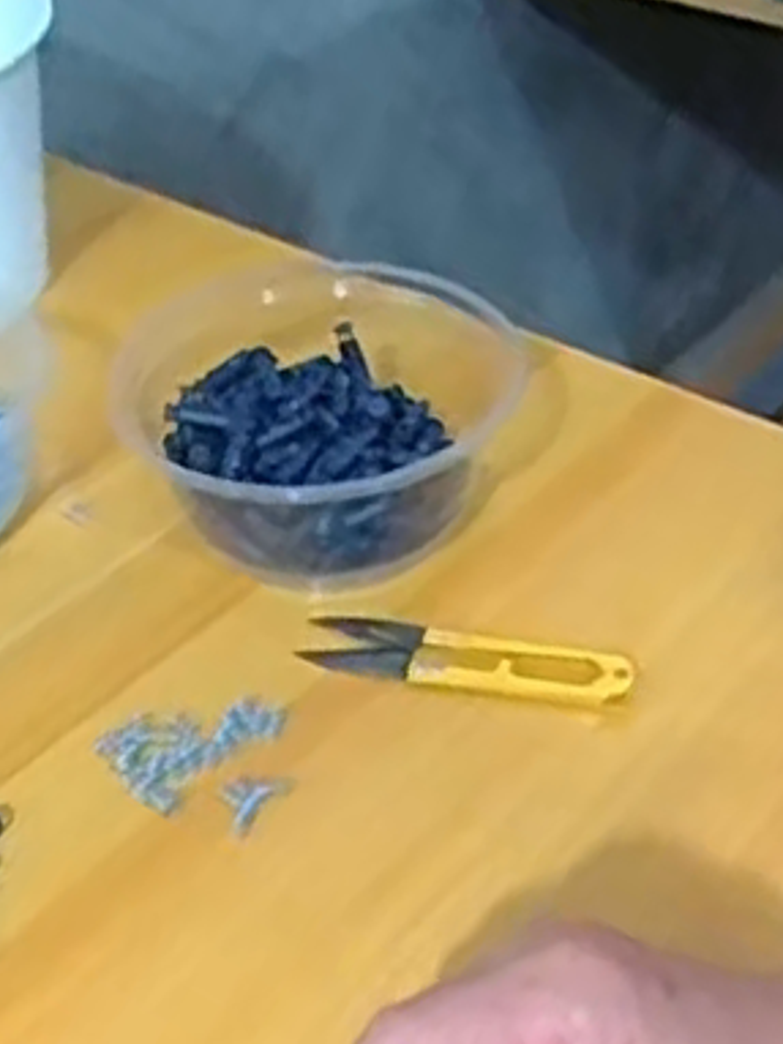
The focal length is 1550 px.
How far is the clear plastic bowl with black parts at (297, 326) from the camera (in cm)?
53.5
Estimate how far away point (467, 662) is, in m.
0.47
